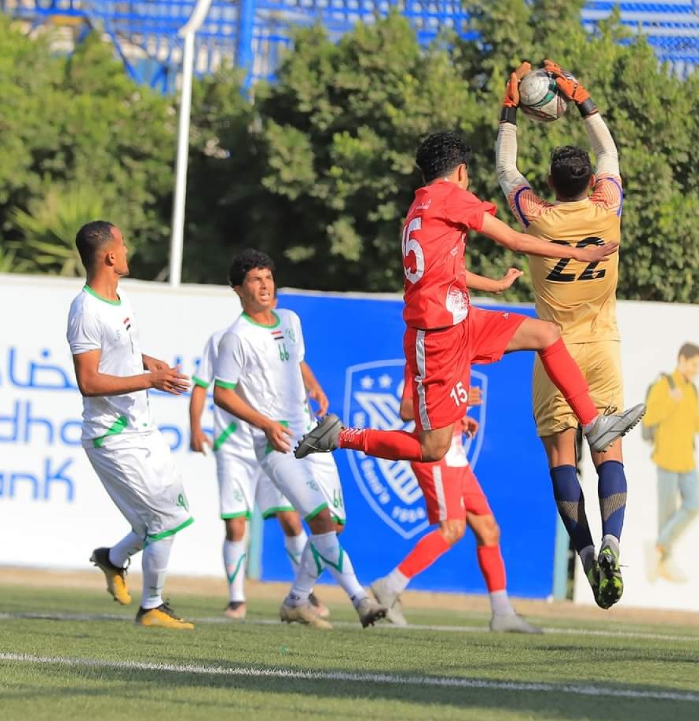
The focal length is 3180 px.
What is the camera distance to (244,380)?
1969cm

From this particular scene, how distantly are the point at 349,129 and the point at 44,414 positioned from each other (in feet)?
59.7

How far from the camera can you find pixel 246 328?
1986 cm

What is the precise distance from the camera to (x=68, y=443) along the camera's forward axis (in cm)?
2741

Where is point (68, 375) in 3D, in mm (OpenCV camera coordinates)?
(-2420, 127, 27410)

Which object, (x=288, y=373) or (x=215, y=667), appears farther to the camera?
(x=288, y=373)

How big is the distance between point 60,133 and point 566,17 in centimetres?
1127

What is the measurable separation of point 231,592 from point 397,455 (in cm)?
577

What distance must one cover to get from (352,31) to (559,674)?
34882 mm

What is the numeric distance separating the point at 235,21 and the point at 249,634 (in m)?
51.2

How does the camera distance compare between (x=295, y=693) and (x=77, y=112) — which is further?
(x=77, y=112)

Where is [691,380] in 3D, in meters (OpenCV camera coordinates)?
(2.90, 0.17, 26.95)

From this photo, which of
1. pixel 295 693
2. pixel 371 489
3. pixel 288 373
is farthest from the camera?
pixel 371 489

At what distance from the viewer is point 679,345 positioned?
2707 centimetres

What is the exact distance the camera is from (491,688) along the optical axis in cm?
1206

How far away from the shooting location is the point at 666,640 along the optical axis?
61.0 ft

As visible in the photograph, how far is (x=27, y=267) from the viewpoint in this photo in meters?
44.7

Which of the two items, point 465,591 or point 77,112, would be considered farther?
point 77,112

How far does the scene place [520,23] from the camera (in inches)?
1650

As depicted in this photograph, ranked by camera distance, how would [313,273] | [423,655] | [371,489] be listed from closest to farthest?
1. [423,655]
2. [371,489]
3. [313,273]

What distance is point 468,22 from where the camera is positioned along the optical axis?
43090 mm

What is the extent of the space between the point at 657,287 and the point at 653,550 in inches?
365

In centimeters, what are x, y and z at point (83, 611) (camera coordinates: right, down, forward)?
(-174, 164, 2080)
